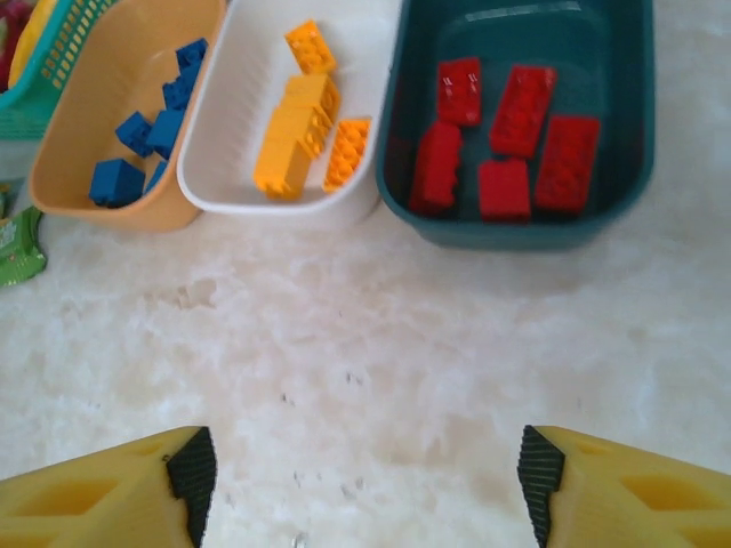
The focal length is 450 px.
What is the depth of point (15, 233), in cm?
45.7
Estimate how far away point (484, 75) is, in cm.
37.1
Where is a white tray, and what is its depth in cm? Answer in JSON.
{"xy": [229, 114], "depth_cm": 39.7}
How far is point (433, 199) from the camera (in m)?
0.314
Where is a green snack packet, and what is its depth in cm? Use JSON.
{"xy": [17, 257], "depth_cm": 45.4}
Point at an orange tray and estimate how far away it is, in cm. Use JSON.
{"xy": [90, 137], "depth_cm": 45.0}
